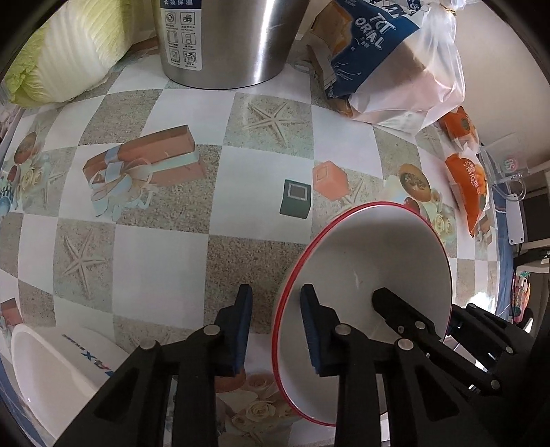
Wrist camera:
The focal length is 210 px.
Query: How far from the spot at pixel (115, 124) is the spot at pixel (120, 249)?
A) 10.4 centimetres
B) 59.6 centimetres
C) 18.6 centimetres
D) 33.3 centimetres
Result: A
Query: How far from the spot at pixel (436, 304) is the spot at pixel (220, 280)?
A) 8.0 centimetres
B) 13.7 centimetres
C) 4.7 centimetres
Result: B
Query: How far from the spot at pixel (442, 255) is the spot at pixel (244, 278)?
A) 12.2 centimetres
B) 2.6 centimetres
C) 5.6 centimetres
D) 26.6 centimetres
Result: A
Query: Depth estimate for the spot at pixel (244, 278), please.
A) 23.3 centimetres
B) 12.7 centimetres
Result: B
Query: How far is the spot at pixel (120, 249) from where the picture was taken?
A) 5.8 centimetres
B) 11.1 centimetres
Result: B
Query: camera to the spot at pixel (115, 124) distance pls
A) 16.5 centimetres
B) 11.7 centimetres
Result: B
